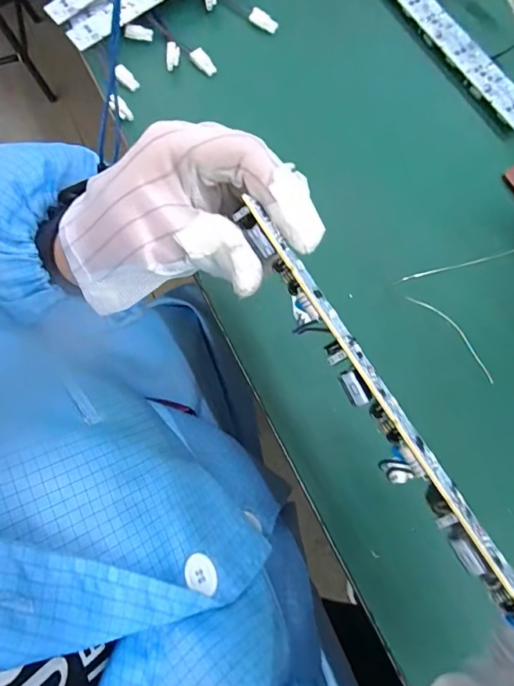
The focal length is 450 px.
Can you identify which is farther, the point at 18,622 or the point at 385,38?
the point at 385,38

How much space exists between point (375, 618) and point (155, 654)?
5.23 inches

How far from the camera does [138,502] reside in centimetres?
21.4

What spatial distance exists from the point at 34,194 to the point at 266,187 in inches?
4.88

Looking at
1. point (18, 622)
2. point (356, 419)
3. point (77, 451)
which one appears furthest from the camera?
point (356, 419)

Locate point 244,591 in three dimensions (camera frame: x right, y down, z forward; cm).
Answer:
(-0.8, 12.6, 24.3)

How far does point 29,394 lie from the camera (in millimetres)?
199

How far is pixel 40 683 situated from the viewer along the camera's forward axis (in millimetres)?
165

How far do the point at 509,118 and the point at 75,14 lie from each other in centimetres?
37.5

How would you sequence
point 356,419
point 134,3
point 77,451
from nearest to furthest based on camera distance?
point 77,451, point 356,419, point 134,3

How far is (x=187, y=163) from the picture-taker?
173mm

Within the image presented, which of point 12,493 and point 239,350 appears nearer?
point 12,493

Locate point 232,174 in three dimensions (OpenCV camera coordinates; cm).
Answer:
(-1.0, -6.8, 17.5)

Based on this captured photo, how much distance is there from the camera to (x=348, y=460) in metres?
0.30

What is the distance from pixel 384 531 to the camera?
282 mm

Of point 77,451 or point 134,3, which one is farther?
point 134,3

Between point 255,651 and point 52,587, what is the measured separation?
0.10 metres

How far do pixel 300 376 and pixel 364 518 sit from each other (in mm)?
92

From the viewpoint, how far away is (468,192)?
0.35m

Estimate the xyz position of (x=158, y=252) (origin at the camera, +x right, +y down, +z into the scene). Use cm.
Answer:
(-4.2, -3.8, 18.3)

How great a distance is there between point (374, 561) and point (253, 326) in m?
0.15

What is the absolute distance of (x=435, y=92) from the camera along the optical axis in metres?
0.37

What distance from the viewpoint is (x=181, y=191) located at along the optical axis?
0.18 meters
